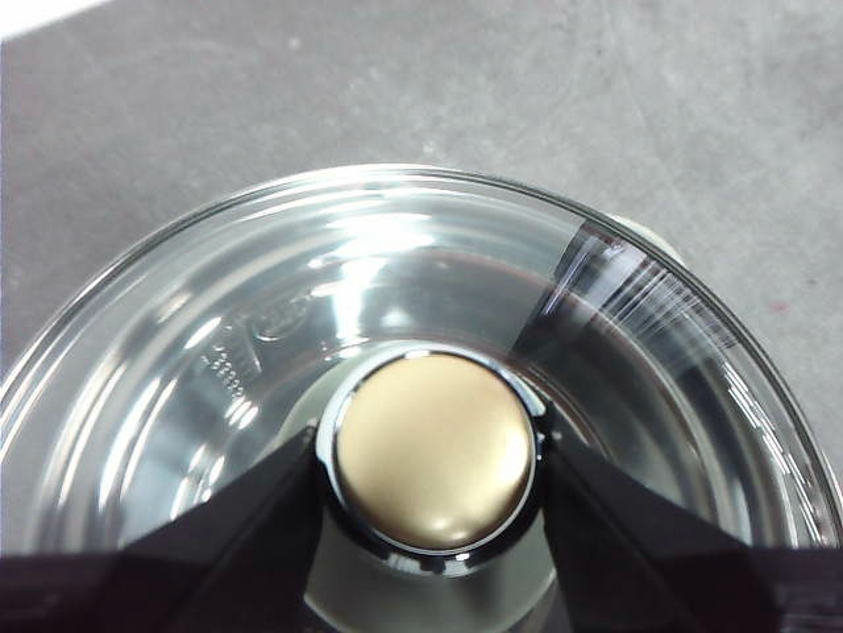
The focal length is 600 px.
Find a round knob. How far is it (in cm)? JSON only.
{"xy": [435, 441], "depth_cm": 10.5}
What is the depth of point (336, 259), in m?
0.196
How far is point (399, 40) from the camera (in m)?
0.504
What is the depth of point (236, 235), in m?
0.183
